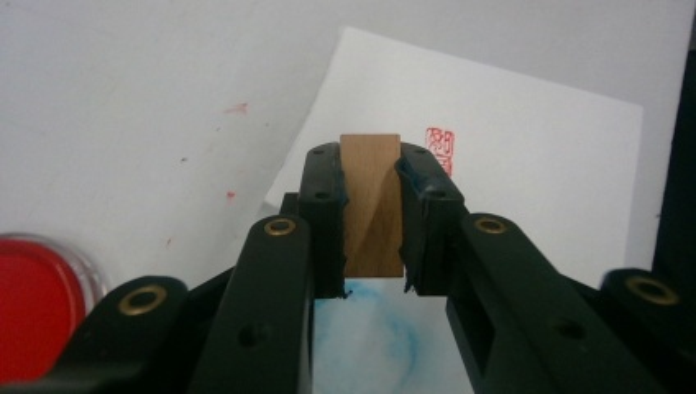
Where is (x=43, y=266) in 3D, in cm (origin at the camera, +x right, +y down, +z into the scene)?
(-12.5, 2.8, 14.5)

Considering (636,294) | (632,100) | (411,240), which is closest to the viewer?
(636,294)

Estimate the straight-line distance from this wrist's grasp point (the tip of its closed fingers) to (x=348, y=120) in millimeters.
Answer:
69

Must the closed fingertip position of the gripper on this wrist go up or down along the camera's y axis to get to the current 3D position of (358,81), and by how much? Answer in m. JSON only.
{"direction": "up", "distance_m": 0.052}

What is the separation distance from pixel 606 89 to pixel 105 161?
242 millimetres

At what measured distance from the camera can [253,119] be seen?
0.172 meters

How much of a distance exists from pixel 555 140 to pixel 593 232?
0.044 meters

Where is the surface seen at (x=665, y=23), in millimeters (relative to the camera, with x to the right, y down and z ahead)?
(157, -86, 175)

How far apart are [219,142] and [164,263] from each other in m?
0.060

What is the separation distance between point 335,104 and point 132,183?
0.103m

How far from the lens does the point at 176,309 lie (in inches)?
2.31

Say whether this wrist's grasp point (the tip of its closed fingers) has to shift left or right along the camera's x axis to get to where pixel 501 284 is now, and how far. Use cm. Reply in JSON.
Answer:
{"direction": "right", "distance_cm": 2.2}

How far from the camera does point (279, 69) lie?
0.583ft

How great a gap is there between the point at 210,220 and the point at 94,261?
0.055m

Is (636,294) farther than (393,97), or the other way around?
(393,97)

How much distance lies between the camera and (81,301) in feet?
0.464

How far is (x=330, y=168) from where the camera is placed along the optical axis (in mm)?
98

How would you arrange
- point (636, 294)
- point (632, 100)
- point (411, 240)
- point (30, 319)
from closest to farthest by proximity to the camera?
1. point (636, 294)
2. point (411, 240)
3. point (30, 319)
4. point (632, 100)

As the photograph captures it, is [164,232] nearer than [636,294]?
No

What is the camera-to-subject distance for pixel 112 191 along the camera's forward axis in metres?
0.166

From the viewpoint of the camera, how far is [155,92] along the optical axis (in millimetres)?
178

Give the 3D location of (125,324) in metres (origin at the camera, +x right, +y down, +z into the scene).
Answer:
(-0.035, 0.020, 0.056)

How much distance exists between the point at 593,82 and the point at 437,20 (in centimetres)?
8.1

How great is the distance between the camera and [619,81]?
16.9 cm

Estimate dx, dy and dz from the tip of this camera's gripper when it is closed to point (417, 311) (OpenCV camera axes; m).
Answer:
(0.024, 0.052, 0.041)

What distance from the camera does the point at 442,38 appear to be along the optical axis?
0.583 ft

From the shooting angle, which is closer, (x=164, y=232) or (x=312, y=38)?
(x=164, y=232)
